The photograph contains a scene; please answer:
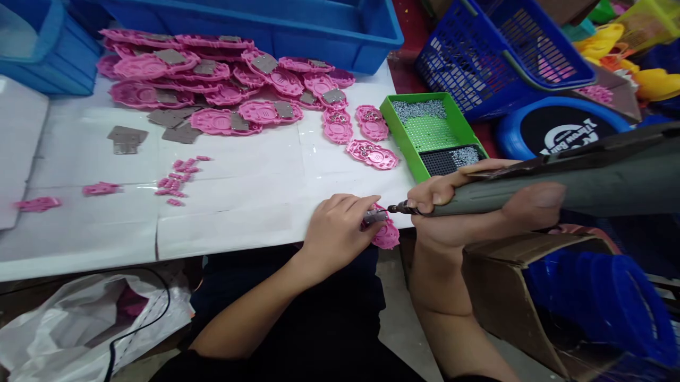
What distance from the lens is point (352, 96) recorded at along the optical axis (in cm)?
32.6

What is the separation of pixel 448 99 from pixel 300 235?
435mm

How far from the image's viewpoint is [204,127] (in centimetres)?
24.8

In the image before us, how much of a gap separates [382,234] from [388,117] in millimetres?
275

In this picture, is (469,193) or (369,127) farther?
(369,127)

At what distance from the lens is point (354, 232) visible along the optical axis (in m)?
0.200

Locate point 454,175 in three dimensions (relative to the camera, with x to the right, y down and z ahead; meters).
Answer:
(0.102, -0.017, 0.142)

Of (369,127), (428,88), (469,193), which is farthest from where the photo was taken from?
(428,88)

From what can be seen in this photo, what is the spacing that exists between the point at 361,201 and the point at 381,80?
1.171 ft

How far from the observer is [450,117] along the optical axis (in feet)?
1.111

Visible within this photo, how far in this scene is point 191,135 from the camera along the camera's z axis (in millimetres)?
246

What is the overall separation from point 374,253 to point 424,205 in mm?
344

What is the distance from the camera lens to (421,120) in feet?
1.087

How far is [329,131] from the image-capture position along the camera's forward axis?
0.942 feet

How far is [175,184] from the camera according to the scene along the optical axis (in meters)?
0.223

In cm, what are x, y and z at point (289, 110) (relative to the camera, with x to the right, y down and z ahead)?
(-7.0, -17.3, 27.2)

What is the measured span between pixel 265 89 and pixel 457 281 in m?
0.474

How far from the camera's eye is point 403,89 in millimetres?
357

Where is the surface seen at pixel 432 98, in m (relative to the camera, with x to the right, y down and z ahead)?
(0.195, -0.241, 0.329)

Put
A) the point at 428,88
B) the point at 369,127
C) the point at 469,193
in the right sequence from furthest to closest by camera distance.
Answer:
the point at 428,88, the point at 369,127, the point at 469,193

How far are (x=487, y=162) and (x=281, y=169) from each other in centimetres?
23.9

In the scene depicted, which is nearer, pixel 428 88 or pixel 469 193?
pixel 469 193
